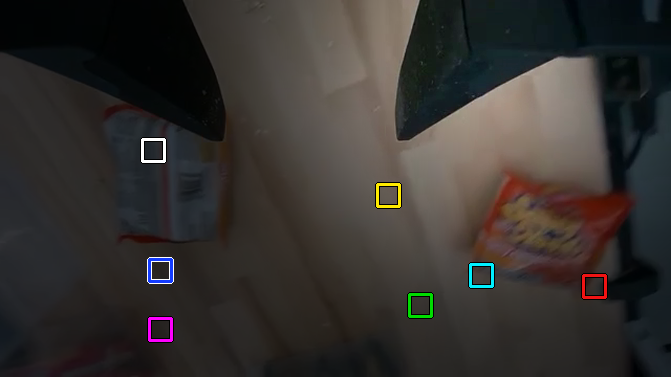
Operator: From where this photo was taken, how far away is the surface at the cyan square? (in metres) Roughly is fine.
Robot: around 0.40 m
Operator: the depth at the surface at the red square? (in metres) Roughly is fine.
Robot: around 0.40 m
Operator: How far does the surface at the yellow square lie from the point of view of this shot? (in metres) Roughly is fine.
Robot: around 0.36 m
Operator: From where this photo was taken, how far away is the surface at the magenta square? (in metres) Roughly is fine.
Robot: around 0.43 m
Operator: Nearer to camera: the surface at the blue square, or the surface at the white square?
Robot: the surface at the white square
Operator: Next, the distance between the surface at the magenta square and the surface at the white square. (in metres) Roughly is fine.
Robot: around 0.25 m
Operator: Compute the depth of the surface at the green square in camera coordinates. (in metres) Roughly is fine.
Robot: around 0.41 m
